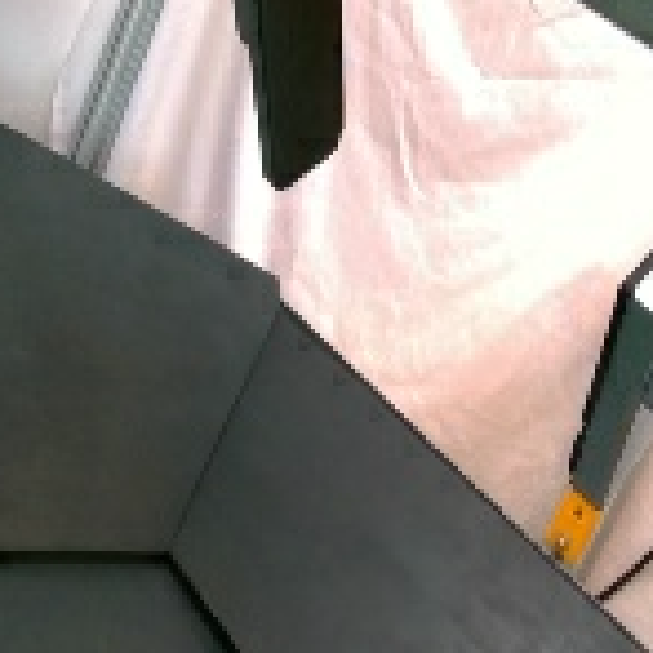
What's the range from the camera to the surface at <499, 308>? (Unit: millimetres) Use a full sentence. The surface at <499, 308> has a depth from the camera of 651 mm.
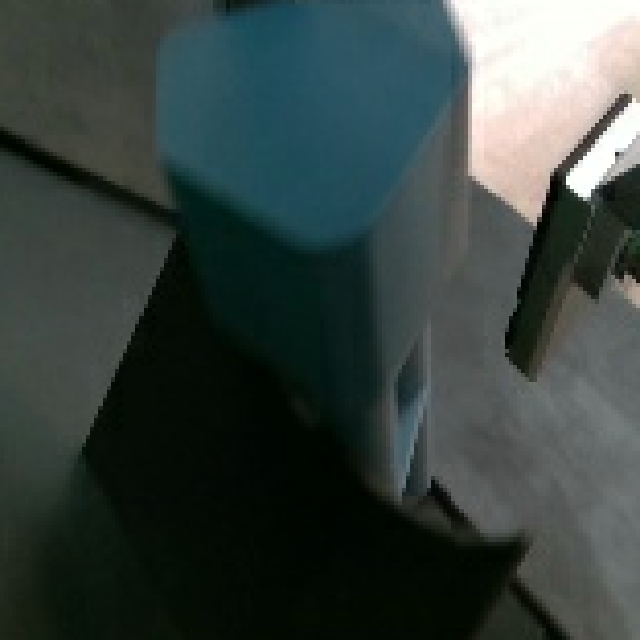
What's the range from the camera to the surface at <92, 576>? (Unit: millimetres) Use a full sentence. The surface at <92, 576> has a depth from the camera of 169 mm.
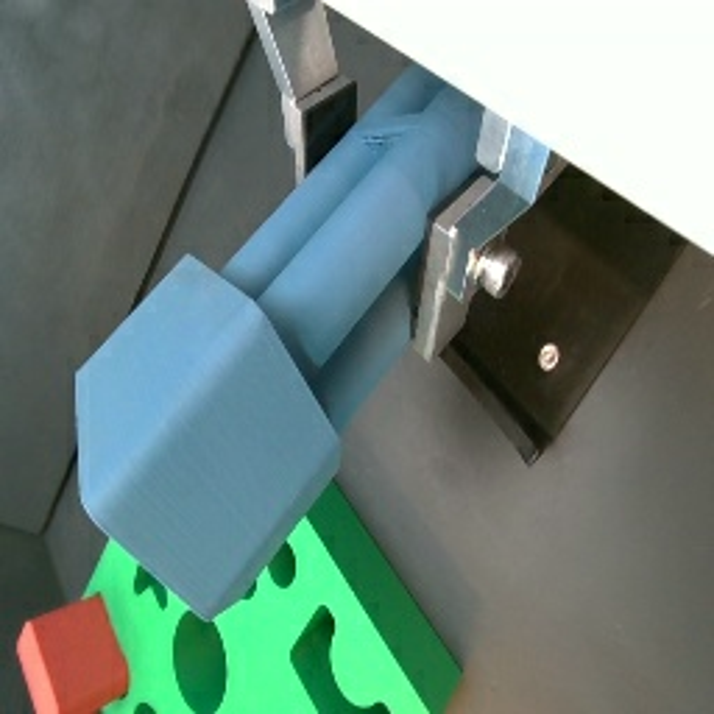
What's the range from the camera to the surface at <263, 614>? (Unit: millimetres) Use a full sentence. The surface at <263, 614> has a depth from the camera of 270 mm.
